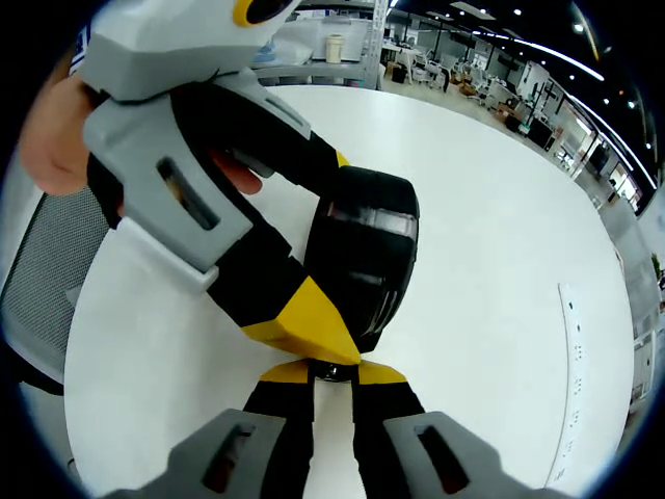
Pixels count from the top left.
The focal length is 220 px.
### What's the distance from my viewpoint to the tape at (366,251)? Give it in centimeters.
7.8 centimeters

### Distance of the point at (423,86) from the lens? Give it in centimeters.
290.9 centimeters

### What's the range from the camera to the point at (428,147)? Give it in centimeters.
26.9 centimeters

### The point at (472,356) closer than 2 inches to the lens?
nope

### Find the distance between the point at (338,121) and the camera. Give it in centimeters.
28.8 centimeters

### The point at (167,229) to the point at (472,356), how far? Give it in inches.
7.4 inches

